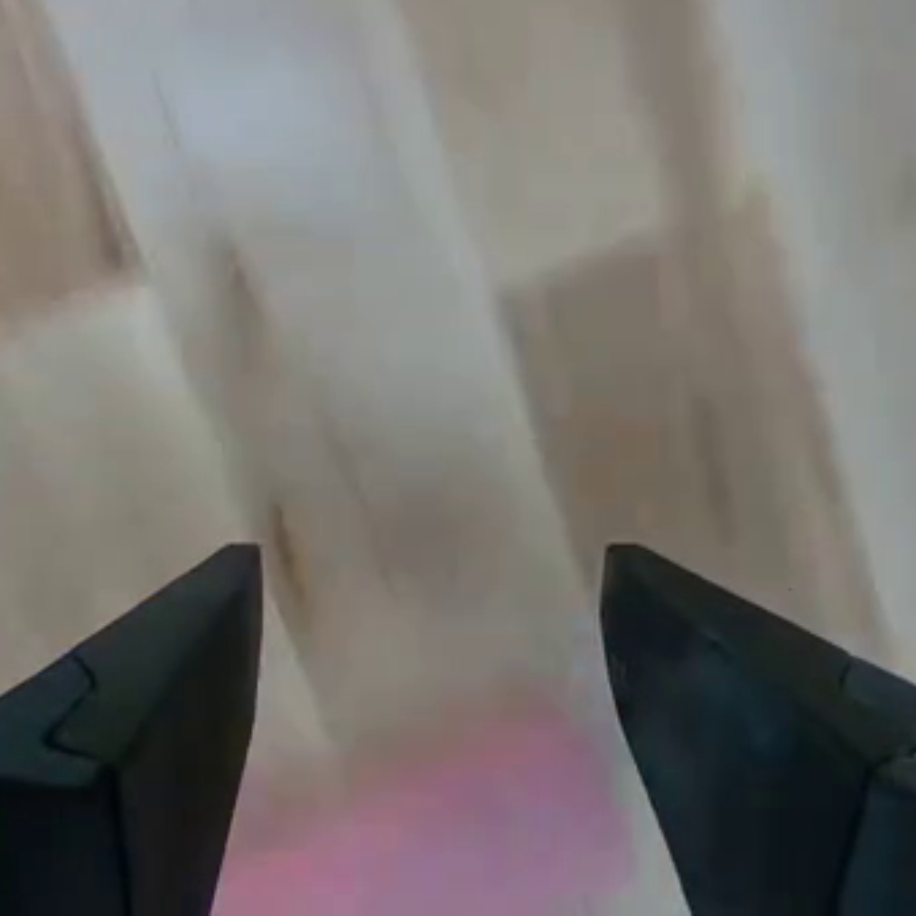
Q: vertical offset of the pink block near 421,814 from the tool axis in the gripper's own frame (centimetres)? A rough figure will do. Use signs: + is down.
A: 4
